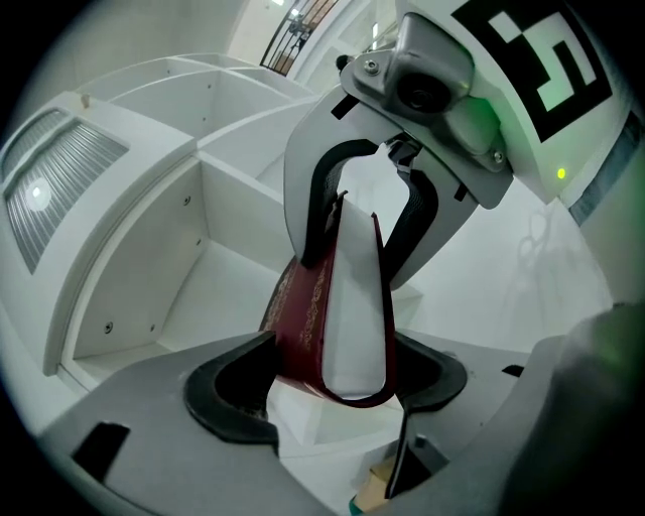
How far off is pixel x=281, y=171 from whoever took this picture? That's 54.0 cm.
Let me know the depth of pixel x=286, y=216. Roughly 10.5 cm from the viewpoint.
Estimate the distance from the camera to pixel x=317, y=117. That's 6.9 cm.
Is pixel x=202, y=150 farther from the camera than pixel x=191, y=301? Write 1 for yes and 0 for no. 0
what depth is pixel x=281, y=205 at Around 18.4 cm.
Camera-to-pixel x=410, y=272 range? Its depth is about 10.9 cm.
